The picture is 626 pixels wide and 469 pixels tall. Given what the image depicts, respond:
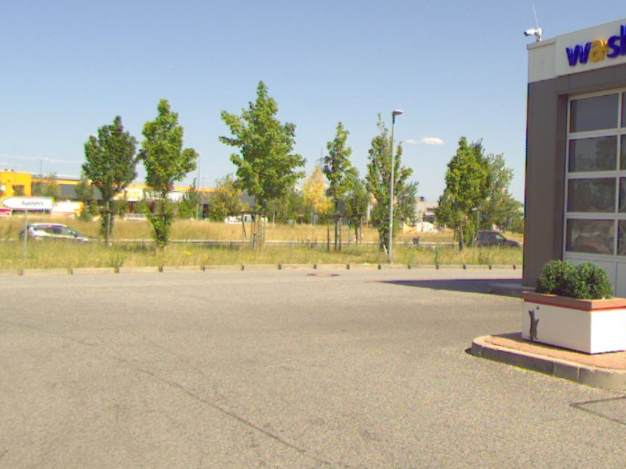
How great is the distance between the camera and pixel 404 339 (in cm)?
860

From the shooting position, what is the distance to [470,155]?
3470cm

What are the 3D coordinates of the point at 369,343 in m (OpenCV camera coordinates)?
(0.61, 1.12, 8.20)

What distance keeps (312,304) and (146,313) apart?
7.89ft

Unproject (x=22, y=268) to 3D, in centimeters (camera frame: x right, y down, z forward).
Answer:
(-676, 75, 1852)

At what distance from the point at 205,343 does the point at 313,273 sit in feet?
32.0

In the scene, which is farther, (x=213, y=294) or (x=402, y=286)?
(x=402, y=286)

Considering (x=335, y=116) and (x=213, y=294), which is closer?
(x=213, y=294)

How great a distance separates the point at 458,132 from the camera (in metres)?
35.1

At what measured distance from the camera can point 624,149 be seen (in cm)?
1533

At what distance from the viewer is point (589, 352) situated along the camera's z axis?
700 cm

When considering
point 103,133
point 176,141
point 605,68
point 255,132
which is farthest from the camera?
point 103,133

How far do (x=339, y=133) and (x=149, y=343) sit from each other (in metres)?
26.1

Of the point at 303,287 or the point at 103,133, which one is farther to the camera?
the point at 103,133

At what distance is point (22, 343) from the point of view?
828 centimetres

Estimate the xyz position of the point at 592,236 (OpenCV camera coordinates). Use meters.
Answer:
(5.57, 0.03, 14.98)

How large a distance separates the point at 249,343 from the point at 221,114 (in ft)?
73.6

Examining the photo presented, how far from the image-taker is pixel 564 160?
14.5m

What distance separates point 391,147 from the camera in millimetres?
30437

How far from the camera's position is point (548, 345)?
288 inches

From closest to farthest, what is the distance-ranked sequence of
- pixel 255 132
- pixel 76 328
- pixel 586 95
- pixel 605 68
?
pixel 76 328, pixel 605 68, pixel 586 95, pixel 255 132

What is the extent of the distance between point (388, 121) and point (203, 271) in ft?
34.9

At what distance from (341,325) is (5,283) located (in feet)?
25.3
